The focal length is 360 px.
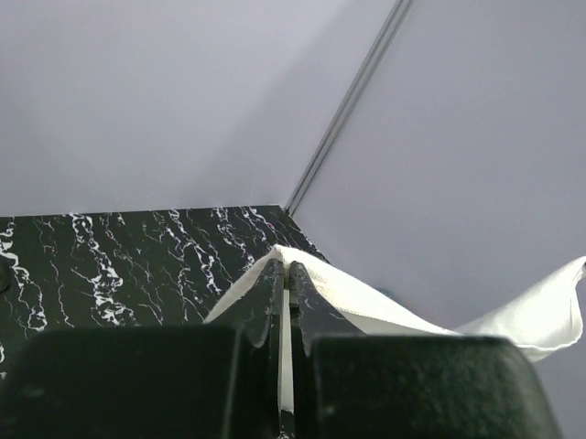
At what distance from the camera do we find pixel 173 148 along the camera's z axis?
0.788m

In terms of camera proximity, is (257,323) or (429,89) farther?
(429,89)

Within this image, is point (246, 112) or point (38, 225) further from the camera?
point (246, 112)

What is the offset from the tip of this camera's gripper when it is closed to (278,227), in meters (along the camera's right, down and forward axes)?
(-0.044, -0.006, 0.918)

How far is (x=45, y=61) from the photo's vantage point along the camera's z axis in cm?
54.1

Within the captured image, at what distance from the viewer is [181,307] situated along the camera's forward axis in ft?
2.262

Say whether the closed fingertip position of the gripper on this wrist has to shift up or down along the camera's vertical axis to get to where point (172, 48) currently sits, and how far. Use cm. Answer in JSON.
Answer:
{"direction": "up", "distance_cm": 33.3}

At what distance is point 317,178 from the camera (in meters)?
1.128

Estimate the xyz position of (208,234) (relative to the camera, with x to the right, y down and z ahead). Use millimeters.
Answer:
(-217, 29, 900)

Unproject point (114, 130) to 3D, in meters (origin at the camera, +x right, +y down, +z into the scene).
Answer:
(-0.345, -0.178, 0.682)

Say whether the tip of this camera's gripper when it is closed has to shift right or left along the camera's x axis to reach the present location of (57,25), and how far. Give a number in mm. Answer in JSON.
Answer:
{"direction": "left", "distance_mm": 347}

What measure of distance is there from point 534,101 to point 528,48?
0.349 ft

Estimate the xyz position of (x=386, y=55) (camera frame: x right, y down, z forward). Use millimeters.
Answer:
(244, -442, 934)

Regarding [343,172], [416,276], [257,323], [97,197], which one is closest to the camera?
[257,323]

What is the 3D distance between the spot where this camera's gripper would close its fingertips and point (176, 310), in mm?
595

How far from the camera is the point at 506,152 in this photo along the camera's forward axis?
0.761 meters

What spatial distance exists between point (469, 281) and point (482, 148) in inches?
12.08

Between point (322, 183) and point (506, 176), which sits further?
point (322, 183)

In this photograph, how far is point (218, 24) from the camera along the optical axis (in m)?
0.656

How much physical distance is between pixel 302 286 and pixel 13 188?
75.1cm

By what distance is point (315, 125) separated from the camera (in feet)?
3.324

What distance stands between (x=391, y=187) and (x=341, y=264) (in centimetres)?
27.4

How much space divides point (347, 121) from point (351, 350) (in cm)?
105.7

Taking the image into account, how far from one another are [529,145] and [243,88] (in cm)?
61.7

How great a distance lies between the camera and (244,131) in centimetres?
87.3

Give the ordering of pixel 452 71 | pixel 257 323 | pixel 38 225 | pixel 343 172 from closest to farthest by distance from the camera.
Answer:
1. pixel 257 323
2. pixel 38 225
3. pixel 452 71
4. pixel 343 172

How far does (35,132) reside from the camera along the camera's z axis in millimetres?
602
